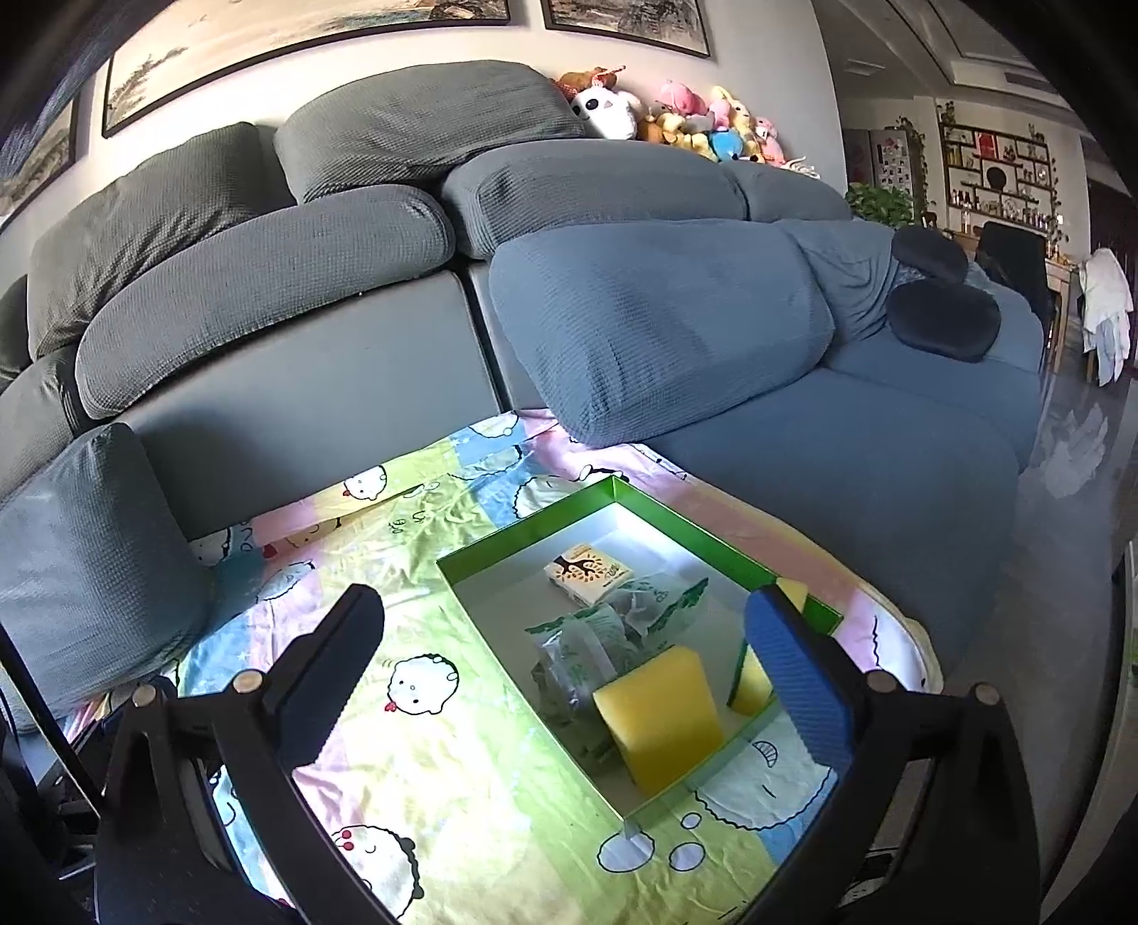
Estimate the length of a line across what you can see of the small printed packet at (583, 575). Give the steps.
Physical size ~ 5.3 cm
Opposite edges: (563, 591), (610, 556)
Apparent size = sqrt((610 - 563)**2 + (591 - 556)**2) = 59 px
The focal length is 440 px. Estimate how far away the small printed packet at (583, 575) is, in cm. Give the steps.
Distance from the camera = focal length * physical size / apparent size = 440 * 5.3 / 59 = 39.5 cm
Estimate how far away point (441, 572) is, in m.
0.339
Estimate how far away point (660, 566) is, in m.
0.405
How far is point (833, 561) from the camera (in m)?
0.360
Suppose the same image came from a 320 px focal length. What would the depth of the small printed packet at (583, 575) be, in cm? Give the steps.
Distance from the camera = focal length * physical size / apparent size = 320 * 5.3 / 59 = 28.7 cm
